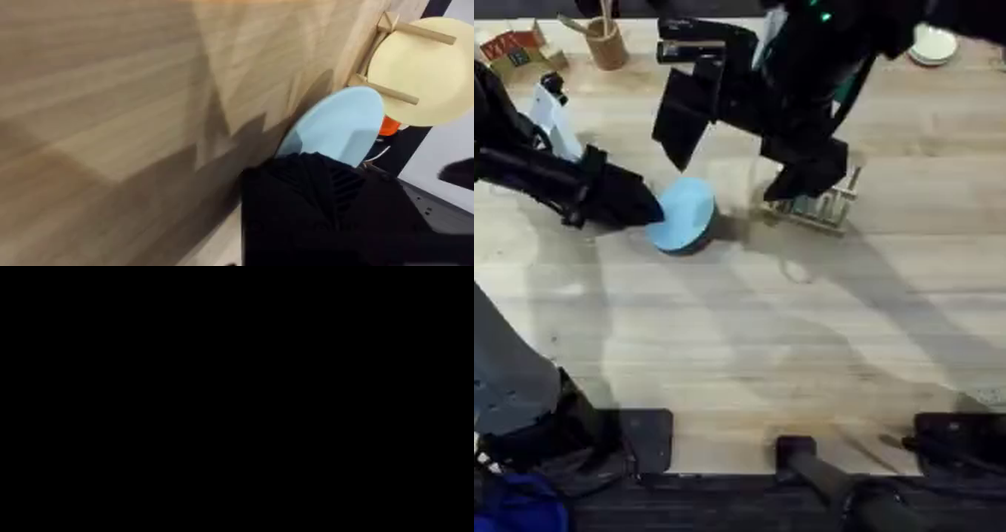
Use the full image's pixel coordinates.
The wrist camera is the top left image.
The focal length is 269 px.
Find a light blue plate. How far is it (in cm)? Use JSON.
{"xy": [333, 126], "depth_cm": 20.7}
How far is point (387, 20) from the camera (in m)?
0.284
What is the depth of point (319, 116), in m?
0.195
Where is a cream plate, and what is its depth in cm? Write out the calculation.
Pixel: (422, 70)
Edges: (421, 19), (421, 126)
Size in pixels = 126 - 19 = 107 px
True size ≈ 11.2 cm
Depth = focal length * true size / size in pixels = 269 * 11.2 / 107 = 28.2 cm
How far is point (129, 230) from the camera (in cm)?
8.7
